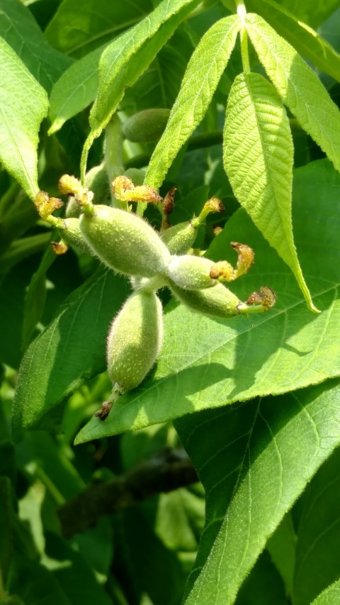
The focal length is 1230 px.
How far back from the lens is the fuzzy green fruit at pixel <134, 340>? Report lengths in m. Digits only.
0.304
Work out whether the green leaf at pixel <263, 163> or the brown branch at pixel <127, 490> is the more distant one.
brown branch
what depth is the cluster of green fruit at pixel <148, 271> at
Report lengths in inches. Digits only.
12.1
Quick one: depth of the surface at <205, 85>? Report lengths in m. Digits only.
0.302
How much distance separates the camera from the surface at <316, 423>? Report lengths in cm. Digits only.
30.5
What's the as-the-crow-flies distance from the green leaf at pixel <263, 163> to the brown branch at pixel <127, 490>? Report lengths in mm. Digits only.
266
